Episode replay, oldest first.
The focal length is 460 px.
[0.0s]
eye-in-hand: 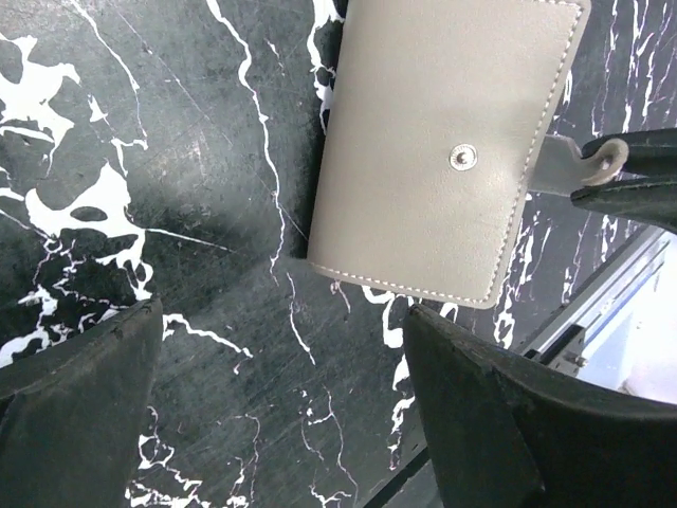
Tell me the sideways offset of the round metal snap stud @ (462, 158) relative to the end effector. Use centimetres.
Right by 6.0 centimetres
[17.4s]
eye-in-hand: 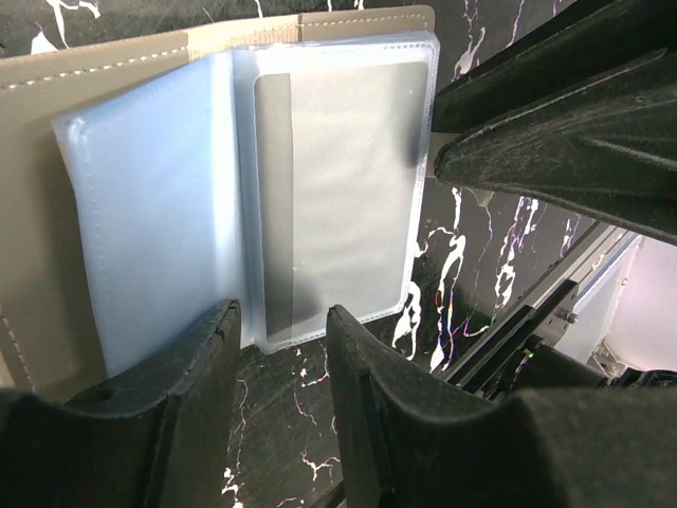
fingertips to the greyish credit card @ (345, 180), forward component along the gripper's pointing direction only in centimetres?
2.2 centimetres
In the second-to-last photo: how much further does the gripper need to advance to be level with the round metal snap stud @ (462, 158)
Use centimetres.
4.0 centimetres
